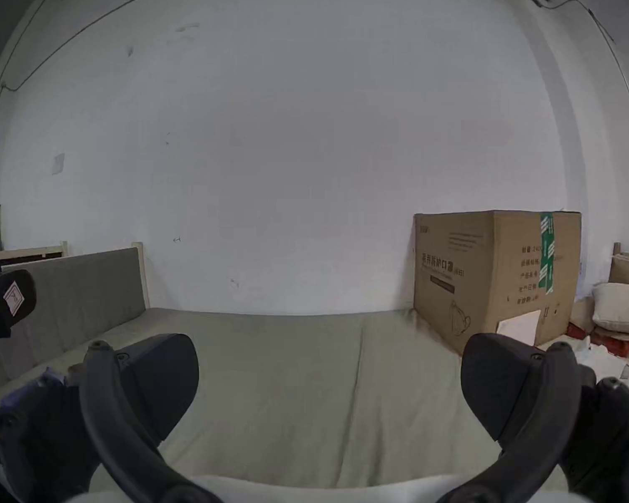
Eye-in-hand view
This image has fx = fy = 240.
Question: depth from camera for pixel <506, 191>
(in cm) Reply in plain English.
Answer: Estimated at 109.2 cm.

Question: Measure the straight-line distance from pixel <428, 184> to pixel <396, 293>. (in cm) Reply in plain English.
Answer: I'd say 59.5 cm.

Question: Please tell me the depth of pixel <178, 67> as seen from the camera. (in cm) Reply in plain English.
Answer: Estimated at 101.8 cm.

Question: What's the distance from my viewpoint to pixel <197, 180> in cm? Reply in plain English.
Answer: Depth: 111.3 cm.

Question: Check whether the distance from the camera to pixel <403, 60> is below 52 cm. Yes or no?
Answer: no

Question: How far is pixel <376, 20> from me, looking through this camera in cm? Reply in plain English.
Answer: Approximately 96.0 cm.

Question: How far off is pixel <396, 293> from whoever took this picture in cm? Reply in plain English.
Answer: Roughly 117.8 cm.

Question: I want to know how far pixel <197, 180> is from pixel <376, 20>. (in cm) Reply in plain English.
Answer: roughly 146.7 cm

